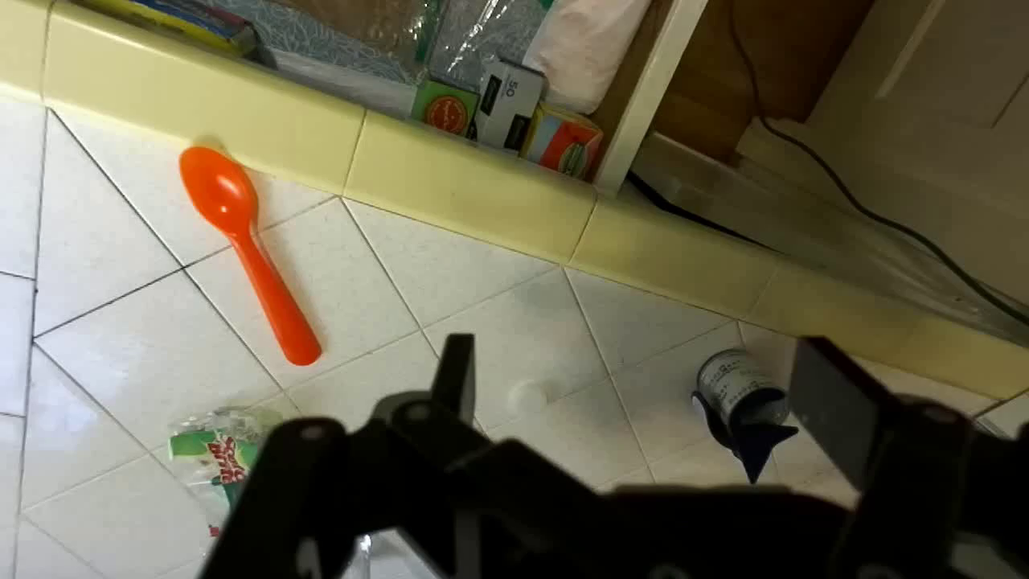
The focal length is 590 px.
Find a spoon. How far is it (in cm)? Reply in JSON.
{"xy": [215, 182], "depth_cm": 33.4}
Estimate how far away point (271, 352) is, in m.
0.405
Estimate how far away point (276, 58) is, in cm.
48.7
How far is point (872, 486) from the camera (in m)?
0.088
